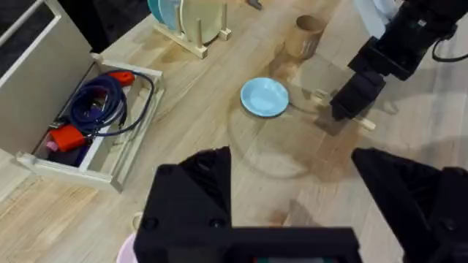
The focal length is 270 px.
In reality, the light-blue plate is 8.0 centimetres wide.
The distance of the light-blue plate near (x=265, y=98) from the tan ribbed cup near (x=305, y=34) is about 13.0 centimetres.
